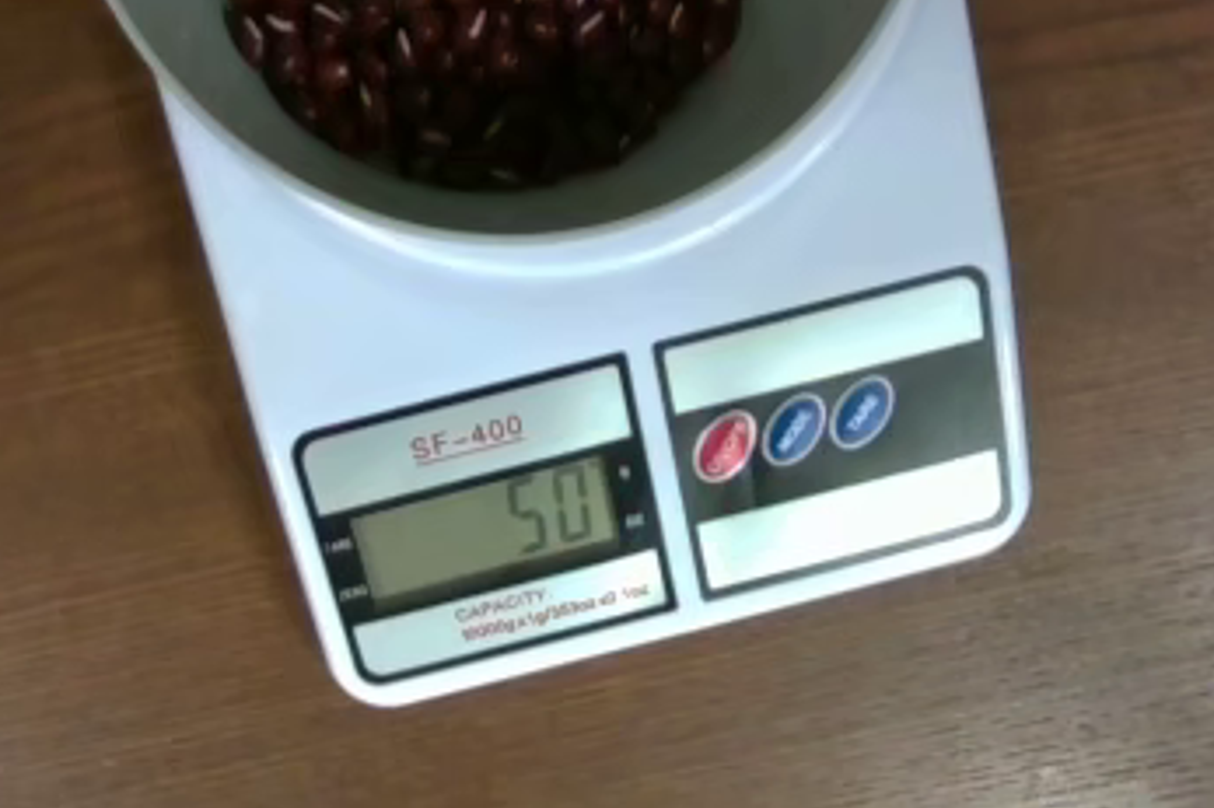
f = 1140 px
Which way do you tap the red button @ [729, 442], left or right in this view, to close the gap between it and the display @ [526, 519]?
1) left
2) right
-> 1)
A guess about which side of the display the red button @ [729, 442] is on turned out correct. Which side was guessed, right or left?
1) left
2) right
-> 2)
